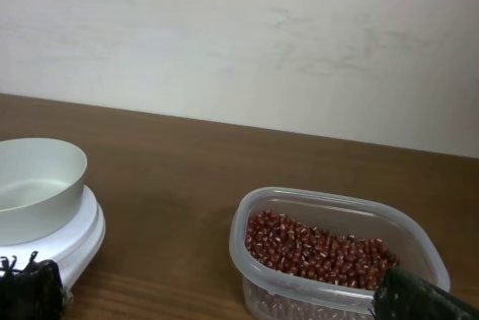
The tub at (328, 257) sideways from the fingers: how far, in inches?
3.5in to the right or so.

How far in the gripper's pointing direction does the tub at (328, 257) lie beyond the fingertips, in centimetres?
14.8cm ahead.

